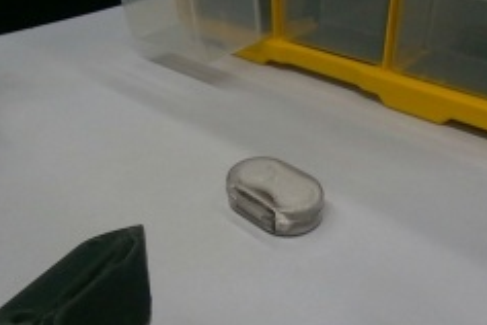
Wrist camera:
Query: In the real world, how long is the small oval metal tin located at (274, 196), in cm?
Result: 6.4
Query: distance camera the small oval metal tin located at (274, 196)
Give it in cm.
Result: 25.6
